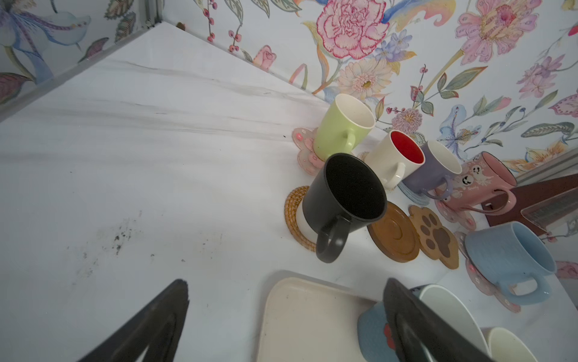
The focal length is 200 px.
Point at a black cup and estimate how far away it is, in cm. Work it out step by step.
Position in the image: (330, 215)
Opposite edges: (311, 227), (373, 171)
Span in the image = √((373 - 311)² + (227 - 171)²) = 84 px
True span ≈ 10.6 cm
Depth = focal length · true span / span in the image = 200 · 10.6 / 84 = 25.2 cm
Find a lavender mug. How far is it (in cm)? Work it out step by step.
Position in the image: (440, 169)
Opposite edges: (423, 194), (447, 149)
Span in the image = √((447 - 423)² + (194 - 149)²) = 51 px
True span ≈ 11.2 cm
Depth = focal length · true span / span in the image = 200 · 11.2 / 51 = 43.9 cm
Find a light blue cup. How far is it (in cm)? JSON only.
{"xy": [510, 257], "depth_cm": 36.6}
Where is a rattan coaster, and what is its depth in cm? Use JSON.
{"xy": [290, 202], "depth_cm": 32.0}
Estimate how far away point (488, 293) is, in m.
0.386
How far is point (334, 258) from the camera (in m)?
0.214
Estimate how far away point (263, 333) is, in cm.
21.6
